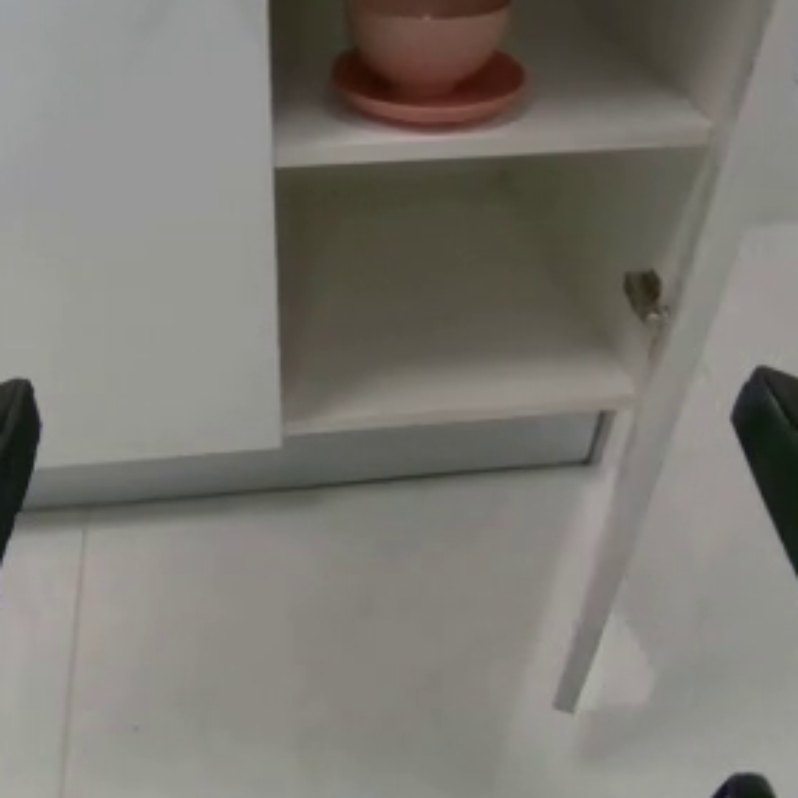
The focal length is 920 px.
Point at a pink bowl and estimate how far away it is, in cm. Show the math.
Position in the image: (428, 21)
Edge pixels: (352, 36), (502, 36)
Span in pixels = 502 - 352 = 150 px
Real span: about 12.4 cm
Distance from the camera = focal length * real span / span in pixels = 920 * 12.4 / 150 = 76.1 cm
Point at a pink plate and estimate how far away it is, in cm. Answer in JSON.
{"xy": [485, 94], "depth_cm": 77.3}
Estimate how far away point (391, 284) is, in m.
1.064
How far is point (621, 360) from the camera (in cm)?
97.1
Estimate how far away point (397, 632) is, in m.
0.877
